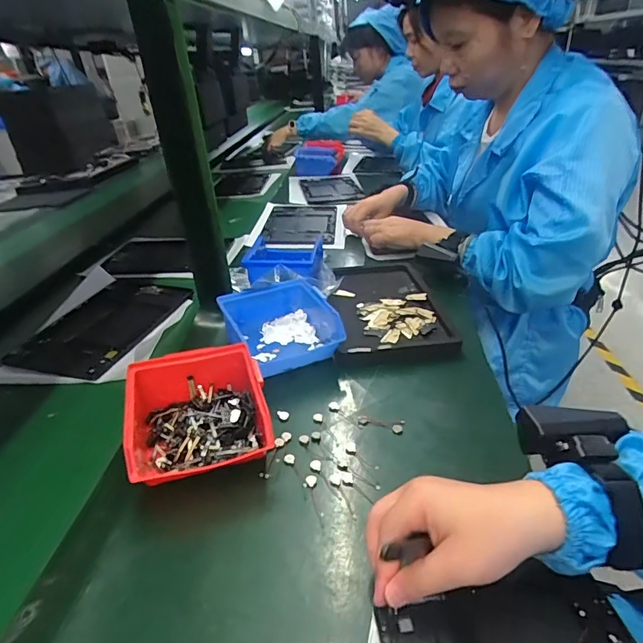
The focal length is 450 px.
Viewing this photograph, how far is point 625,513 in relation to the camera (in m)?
0.287

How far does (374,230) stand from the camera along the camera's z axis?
31.80 inches

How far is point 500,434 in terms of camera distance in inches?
17.42

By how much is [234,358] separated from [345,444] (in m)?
0.144

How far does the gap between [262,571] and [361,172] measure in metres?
1.164

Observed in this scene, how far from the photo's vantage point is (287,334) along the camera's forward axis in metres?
0.601

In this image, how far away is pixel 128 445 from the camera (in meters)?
0.367

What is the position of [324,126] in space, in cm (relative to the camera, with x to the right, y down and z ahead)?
(1.0, -67.8, 157.5)

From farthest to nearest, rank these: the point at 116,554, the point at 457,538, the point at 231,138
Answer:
1. the point at 231,138
2. the point at 116,554
3. the point at 457,538

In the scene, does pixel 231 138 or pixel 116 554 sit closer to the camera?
pixel 116 554

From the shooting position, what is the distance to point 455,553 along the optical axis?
0.900 feet

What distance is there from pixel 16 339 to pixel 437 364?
0.897 metres

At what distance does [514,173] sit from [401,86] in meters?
1.082

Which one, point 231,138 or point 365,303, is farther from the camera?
point 231,138

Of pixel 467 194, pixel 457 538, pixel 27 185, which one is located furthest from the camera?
pixel 27 185

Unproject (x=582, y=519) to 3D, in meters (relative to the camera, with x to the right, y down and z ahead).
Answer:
(0.159, 0.120, 0.276)

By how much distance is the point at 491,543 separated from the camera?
27.4cm

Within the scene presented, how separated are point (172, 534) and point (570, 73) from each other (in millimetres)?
707

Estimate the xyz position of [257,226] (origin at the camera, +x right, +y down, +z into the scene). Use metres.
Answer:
(-0.134, -0.200, 0.957)

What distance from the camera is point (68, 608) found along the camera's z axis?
0.319 metres

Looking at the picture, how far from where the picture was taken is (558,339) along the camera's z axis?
31.14 inches

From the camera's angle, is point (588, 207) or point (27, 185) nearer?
point (588, 207)

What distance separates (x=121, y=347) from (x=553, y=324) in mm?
695
